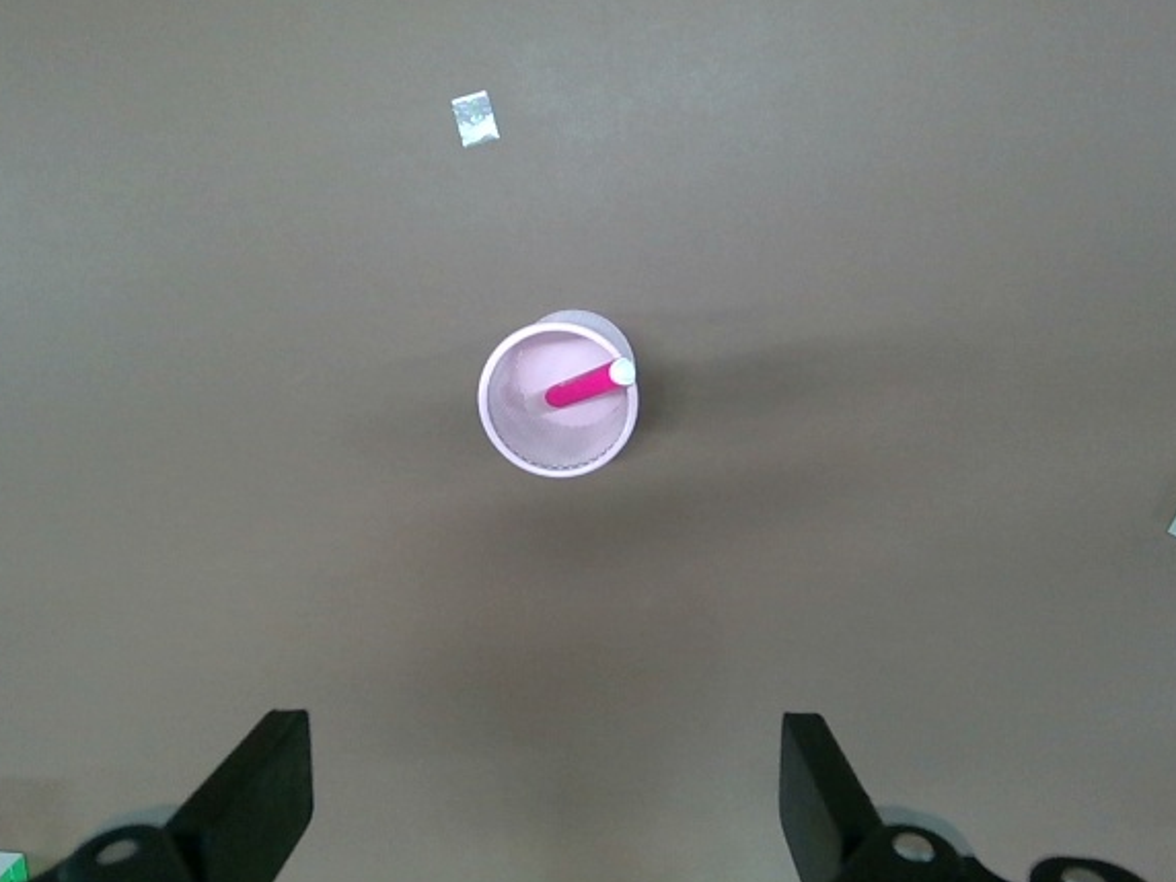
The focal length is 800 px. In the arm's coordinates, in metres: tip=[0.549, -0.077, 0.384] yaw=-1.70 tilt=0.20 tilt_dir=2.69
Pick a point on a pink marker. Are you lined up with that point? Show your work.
Pink marker: pixel (615, 375)
Spot straight below the gripper: (620, 361)
Offset right in the image ≈ 0.001 m
Offset up in the image ≈ 0.013 m
Image right, in the arm's axes = (cos(yaw), sin(yaw)) = (cos(-1.70), sin(-1.70)) = (-0.129, -0.992)
Image up, in the arm's axes = (-sin(yaw), cos(yaw)) = (0.992, -0.129)
Move = offset right × image right + offset up × image up = 0.001 × (-0.129, -0.992) + 0.013 × (0.992, -0.129) = (0.013, -0.003) m
Target = tip + move = (0.549, -0.077) + (0.013, -0.003) = (0.562, -0.080) m
Length of the move = √(0.013² + (-0.003)²) = 0.013 m
Lined up (within 0.02 m)? 0.013 < 0.02, so yes
